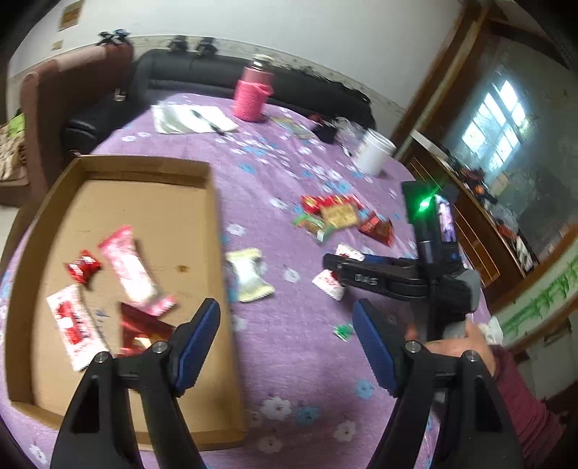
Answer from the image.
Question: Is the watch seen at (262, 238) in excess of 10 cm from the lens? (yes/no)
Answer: No watch in this image

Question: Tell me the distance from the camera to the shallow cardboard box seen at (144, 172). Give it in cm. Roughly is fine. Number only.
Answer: 24

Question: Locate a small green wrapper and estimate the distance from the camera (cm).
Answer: (343, 329), 23 cm

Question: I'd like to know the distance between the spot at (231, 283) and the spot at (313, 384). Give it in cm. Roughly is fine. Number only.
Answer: 13

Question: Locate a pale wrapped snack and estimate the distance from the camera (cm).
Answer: (249, 274), 21 cm

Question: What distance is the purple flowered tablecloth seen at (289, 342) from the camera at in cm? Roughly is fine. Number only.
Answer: 20

